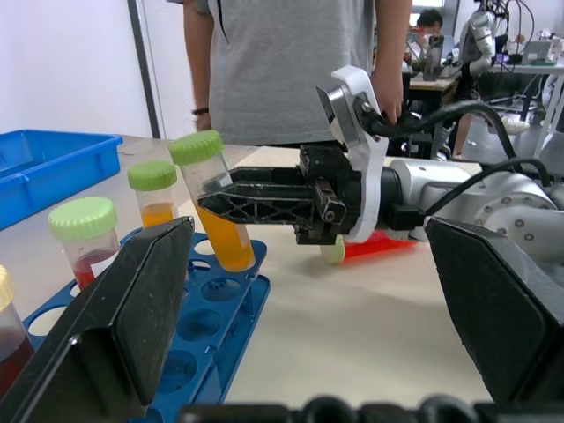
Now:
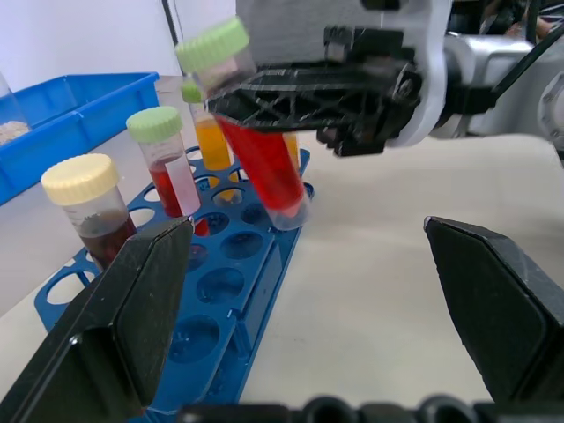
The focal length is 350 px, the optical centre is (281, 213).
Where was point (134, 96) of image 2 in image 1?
[93, 159]
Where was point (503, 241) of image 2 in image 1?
on the gripper
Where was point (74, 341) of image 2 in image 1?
on the gripper
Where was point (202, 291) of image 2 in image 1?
hidden
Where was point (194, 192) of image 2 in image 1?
hidden
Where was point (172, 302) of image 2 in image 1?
on the gripper
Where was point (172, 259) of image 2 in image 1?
on the gripper
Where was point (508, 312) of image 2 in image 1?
on the gripper
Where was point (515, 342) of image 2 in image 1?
on the gripper
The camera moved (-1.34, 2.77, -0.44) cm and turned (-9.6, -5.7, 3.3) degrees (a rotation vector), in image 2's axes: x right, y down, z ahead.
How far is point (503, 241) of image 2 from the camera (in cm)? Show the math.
Match in image 1: it moves with the camera, so can't triangulate
Estimated depth ≈ 7.5 cm
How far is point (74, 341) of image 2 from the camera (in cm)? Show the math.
Match in image 1: it moves with the camera, so can't triangulate
Estimated depth ≈ 5.6 cm
